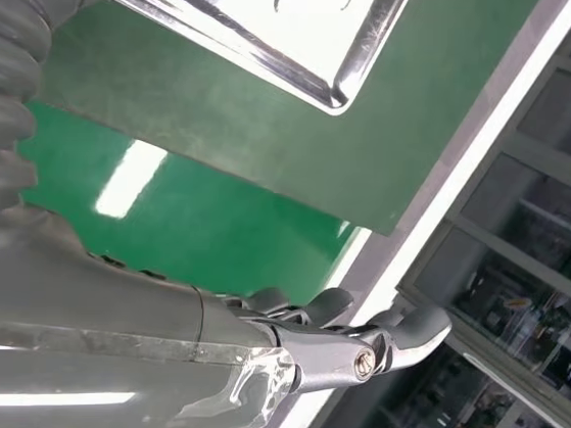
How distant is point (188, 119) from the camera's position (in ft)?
1.214

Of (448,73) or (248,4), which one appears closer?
(248,4)

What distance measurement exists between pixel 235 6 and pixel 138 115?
0.129m

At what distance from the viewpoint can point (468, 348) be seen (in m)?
2.261

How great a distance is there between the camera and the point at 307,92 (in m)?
0.316

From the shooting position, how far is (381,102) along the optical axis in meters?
0.530

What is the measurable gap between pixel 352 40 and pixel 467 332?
7.565 feet

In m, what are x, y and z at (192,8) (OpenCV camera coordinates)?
(-0.047, -0.106, 0.233)

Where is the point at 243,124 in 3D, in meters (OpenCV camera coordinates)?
(-0.037, -0.083, 0.412)

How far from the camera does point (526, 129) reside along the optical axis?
2.334 metres

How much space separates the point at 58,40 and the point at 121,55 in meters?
0.038

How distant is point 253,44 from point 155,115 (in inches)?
4.59

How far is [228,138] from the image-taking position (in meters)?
0.408

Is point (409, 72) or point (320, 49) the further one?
point (409, 72)

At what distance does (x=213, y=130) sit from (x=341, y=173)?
0.681ft

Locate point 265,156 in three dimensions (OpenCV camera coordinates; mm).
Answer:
(-19, -58, 449)

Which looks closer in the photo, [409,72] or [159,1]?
[159,1]

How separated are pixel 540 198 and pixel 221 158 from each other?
2.345m

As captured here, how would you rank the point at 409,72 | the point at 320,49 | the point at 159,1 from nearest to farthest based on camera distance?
the point at 159,1, the point at 320,49, the point at 409,72

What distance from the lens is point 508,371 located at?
7.032 ft

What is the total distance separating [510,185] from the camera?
2349 mm

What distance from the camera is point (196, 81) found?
0.357m

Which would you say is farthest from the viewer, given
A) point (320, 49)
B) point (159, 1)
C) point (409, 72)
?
point (409, 72)
